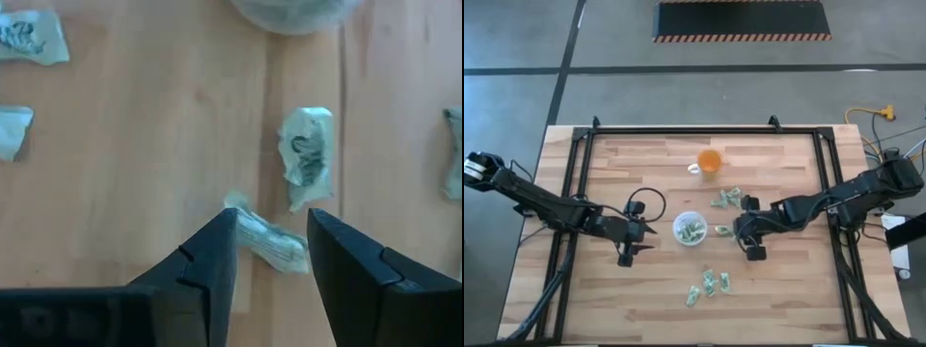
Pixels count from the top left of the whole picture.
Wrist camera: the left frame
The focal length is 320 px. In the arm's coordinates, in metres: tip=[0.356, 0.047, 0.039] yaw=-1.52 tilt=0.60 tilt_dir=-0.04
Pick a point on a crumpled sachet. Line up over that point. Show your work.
Crumpled sachet: pixel (267, 239)
Going straight down, the gripper lands at: (265, 231)
Gap right in the image ≈ 0.001 m
Gap up in the image ≈ -0.003 m
Image right, in the arm's axes = (cos(yaw), sin(yaw)) = (cos(-1.52), sin(-1.52)) = (0.051, -0.999)
Image up, in the arm's axes = (-sin(yaw), cos(yaw)) = (0.999, 0.051)
Move = gap right · image right + gap up · image up = 0.001 · (0.051, -0.999) + (-0.003) · (0.999, 0.051) = (-0.003, -0.001) m
Target = tip + move = (0.356, 0.047) + (-0.003, -0.001) = (0.353, 0.046) m
Distance to move = √((-0.003)² + (-0.001)²) = 0.003 m
Lined up before moving (within 0.02 m)? 0.003 < 0.02, so yes
